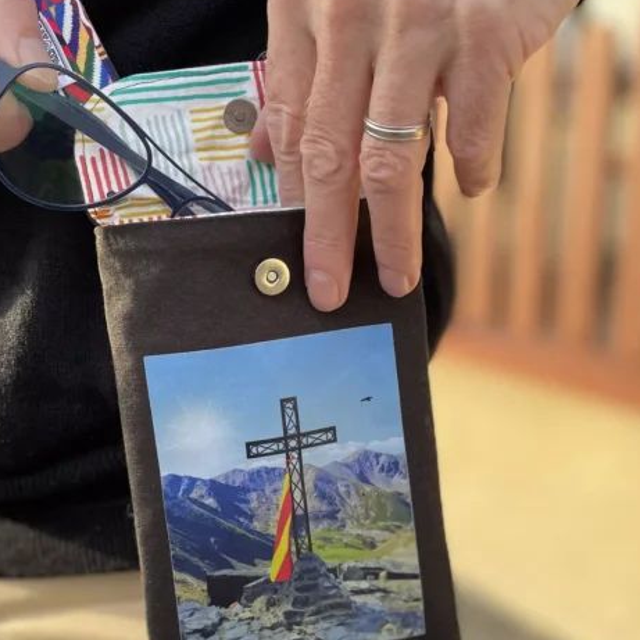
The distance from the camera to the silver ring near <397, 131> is 52.5 cm.
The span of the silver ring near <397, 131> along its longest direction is 2.2 cm.
